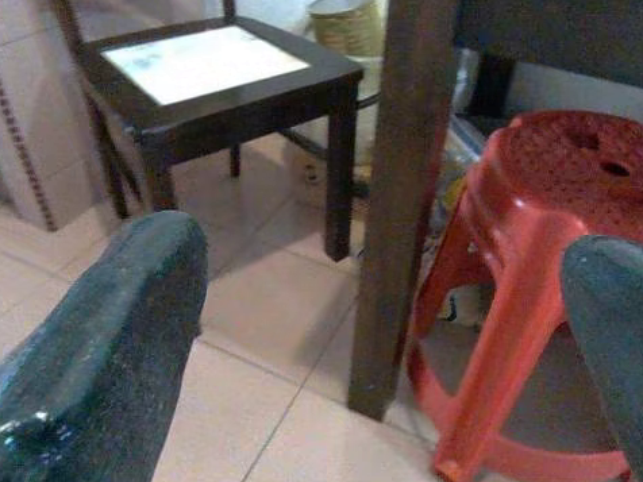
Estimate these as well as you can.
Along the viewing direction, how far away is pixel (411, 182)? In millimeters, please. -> About 556 millimetres.
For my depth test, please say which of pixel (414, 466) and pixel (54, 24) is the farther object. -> It's pixel (54, 24).
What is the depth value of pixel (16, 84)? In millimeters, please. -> The camera is 1017 millimetres from pixel (16, 84).
